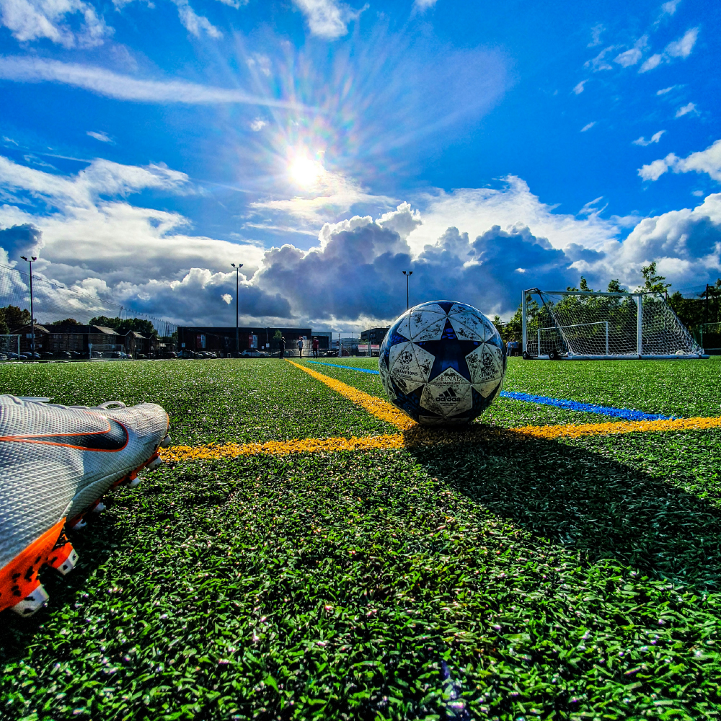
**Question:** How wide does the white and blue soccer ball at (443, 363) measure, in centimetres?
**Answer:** 22.0

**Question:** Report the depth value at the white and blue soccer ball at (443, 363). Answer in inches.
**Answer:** 31.0

